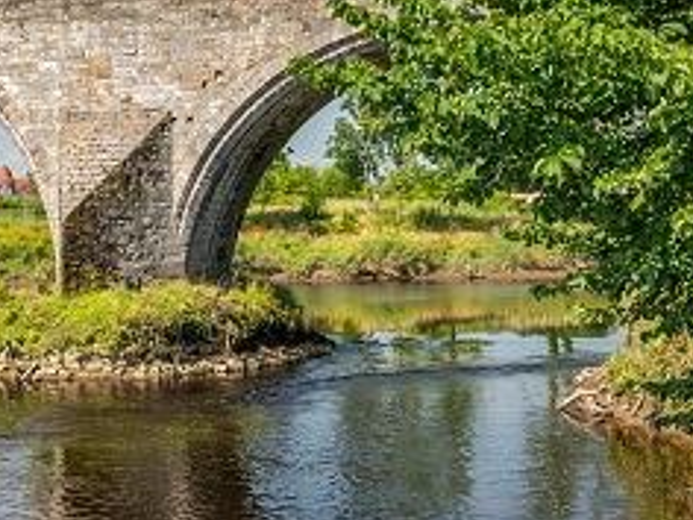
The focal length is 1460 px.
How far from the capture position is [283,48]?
66.9 feet

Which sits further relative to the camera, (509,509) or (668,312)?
(509,509)

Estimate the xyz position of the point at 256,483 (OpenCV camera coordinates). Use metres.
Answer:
(-0.77, 1.89, 12.40)

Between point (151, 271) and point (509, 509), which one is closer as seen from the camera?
point (509, 509)

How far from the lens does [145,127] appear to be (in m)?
21.1

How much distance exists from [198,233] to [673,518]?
11.6m

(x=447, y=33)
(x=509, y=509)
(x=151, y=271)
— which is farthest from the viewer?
(x=151, y=271)

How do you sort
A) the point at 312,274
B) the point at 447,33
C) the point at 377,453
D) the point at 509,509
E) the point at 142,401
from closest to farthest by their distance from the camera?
the point at 447,33 < the point at 509,509 < the point at 377,453 < the point at 142,401 < the point at 312,274

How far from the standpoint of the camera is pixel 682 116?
563 centimetres

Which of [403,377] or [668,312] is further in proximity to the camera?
[403,377]

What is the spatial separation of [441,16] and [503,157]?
0.83m

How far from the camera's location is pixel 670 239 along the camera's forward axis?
5903mm

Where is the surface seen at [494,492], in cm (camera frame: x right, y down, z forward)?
(114, 183, 1188)

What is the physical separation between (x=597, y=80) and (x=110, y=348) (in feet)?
47.5

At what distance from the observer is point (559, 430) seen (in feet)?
49.3

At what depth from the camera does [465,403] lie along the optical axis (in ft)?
56.1

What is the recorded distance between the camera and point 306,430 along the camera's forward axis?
50.0 feet

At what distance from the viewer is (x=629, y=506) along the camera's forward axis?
445 inches

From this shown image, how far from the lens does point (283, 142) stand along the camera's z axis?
2244 centimetres

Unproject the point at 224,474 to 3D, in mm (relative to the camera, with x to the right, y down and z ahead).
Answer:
(-1076, 1875, 12759)

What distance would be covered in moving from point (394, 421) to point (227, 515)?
4.84 meters

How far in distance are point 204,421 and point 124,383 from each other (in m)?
3.61

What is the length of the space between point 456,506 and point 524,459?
2.07 m
